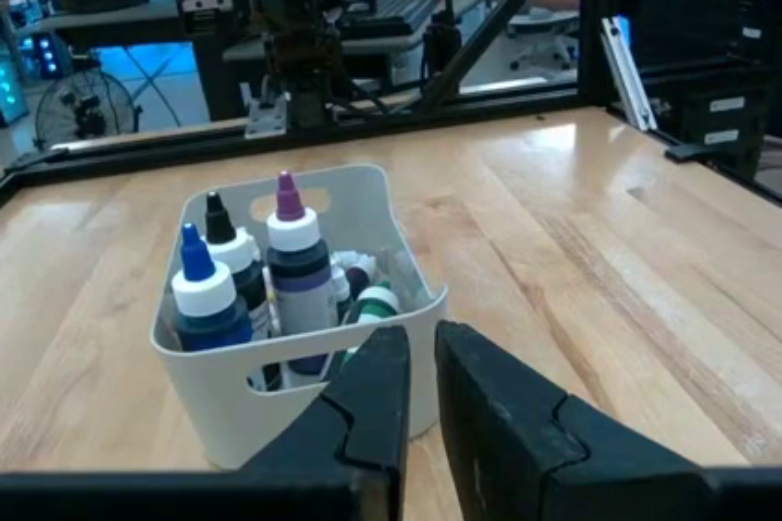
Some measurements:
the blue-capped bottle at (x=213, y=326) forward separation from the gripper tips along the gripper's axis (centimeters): 14.2
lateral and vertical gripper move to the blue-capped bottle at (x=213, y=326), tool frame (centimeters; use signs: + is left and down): [7.6, 7.5]
